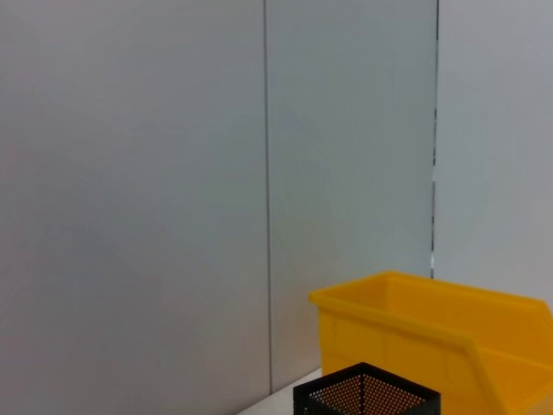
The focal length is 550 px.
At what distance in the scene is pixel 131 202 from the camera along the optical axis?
1.535 ft

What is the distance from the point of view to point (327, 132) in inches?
26.40

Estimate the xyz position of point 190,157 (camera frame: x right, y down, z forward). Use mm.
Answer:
(-80, -46, 513)

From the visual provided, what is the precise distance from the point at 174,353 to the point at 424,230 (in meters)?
0.511

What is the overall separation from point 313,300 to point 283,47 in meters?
0.272

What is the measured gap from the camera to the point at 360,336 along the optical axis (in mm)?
539

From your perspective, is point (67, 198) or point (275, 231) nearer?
point (67, 198)

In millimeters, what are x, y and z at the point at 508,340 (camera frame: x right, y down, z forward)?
(232, 133, 563)

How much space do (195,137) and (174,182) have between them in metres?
0.049

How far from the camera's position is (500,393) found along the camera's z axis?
0.439 m

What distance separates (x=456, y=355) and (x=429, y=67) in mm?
535

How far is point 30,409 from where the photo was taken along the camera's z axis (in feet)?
1.363

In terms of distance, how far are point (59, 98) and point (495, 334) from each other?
46.6cm

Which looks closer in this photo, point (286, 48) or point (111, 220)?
point (111, 220)

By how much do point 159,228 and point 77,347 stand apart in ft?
0.387

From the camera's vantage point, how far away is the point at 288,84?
0.610 m

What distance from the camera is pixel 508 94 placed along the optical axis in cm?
82.6

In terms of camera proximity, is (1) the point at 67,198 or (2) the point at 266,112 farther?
(2) the point at 266,112

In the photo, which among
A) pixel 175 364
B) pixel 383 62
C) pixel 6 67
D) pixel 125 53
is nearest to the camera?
pixel 6 67

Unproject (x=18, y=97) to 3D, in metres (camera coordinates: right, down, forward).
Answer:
(-0.181, -0.078, 0.394)

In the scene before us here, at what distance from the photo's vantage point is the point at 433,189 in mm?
906

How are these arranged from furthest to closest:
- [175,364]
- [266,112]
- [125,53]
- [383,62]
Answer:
[383,62] > [266,112] > [175,364] > [125,53]

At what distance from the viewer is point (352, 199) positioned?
72.1cm
